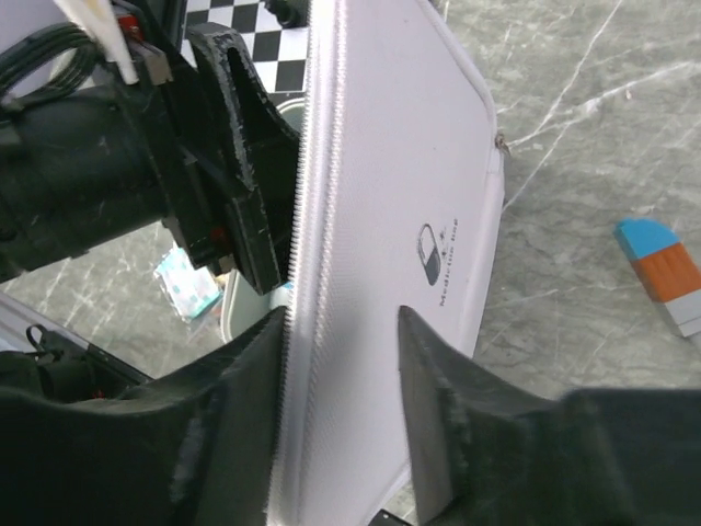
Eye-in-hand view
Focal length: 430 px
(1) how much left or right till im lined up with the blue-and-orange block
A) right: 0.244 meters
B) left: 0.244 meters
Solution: A) right: 0.244 meters
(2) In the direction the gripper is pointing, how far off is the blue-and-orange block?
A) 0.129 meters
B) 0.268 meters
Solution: A) 0.129 meters
